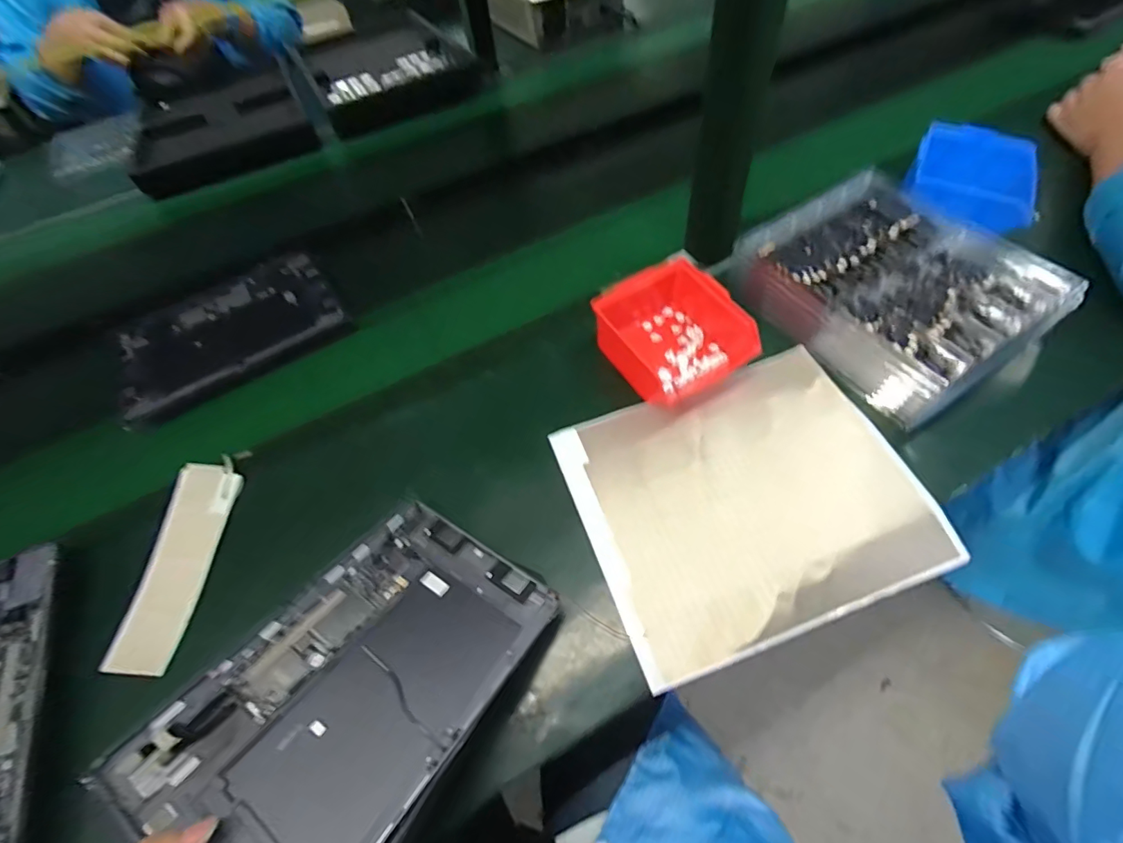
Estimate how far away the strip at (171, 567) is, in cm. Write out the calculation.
Endpoints: (225, 456), (134, 675)
Real size ≈ 21.6 cm
Apparent size = √((225 - 134)² + (675 - 456)²) = 237 px
Focal length ≈ 500 px
Depth = focal length · real size / apparent size = 500 · 21.6 / 237 = 45.6 cm
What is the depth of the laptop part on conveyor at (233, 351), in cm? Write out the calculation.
Endpoints: (119, 398), (336, 292)
Real size ≈ 29.4 cm
Apparent size = √((336 - 119)² + (398 - 292)²) = 242 px
Depth = focal length · real size / apparent size = 500 · 29.4 / 242 = 60.7 cm
